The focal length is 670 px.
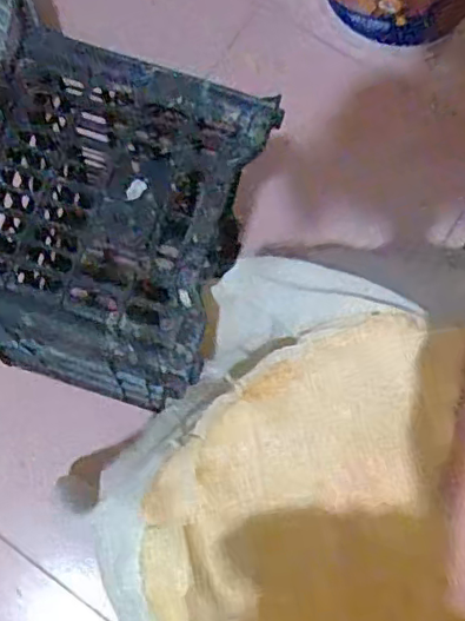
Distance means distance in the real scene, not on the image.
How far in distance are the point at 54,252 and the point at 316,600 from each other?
14.65 inches

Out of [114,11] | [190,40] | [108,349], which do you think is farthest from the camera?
[190,40]

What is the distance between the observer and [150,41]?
5.070ft

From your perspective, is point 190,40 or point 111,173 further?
point 190,40

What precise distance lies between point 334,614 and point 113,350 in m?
0.278

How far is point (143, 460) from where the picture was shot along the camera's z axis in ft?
2.064

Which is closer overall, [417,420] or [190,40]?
[417,420]

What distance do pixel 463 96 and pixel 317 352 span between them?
2.785 feet

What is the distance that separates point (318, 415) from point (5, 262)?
0.321 m

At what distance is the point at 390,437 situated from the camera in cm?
57.2

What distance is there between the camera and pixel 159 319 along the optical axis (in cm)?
61.8

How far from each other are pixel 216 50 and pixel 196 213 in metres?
1.190

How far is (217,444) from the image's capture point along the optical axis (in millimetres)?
577

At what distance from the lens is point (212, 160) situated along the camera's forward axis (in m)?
0.654

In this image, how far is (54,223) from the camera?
0.631 m

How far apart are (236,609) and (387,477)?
158 millimetres

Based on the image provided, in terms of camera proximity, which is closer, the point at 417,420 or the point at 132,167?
the point at 417,420

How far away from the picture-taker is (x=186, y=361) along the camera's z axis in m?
0.610

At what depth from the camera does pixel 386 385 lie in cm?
58.2

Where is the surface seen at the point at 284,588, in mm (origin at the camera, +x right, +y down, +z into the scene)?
(38, 214, 535)

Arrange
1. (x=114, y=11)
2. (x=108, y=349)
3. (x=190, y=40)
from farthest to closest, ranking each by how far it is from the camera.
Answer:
(x=190, y=40)
(x=114, y=11)
(x=108, y=349)

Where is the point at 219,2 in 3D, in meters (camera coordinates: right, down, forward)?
(-0.031, -0.717, 1.540)

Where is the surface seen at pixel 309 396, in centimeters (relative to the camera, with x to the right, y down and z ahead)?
(6.4, 7.2, 58.6)
